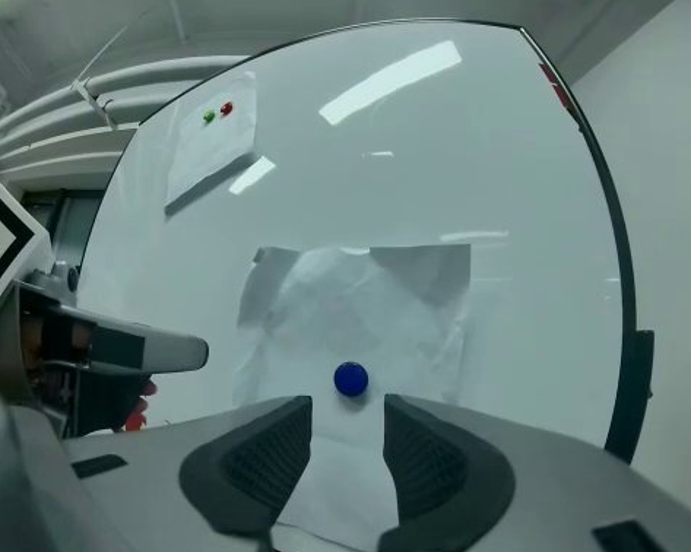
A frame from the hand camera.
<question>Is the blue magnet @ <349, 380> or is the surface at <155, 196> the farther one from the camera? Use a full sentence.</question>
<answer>Measured from the camera, the farther of the blue magnet @ <349, 380> and the surface at <155, 196> is the surface at <155, 196>.</answer>
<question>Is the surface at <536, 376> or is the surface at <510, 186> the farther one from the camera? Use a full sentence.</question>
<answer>Measured from the camera, the farther of the surface at <536, 376> and the surface at <510, 186> is the surface at <510, 186>.</answer>
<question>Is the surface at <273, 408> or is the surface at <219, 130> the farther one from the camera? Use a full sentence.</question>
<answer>Measured from the camera, the farther of the surface at <273, 408> and the surface at <219, 130> is the surface at <219, 130>.</answer>
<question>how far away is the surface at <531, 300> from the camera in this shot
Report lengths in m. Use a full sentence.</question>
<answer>The distance between the lens and the surface at <531, 300> is 0.152 m.</answer>
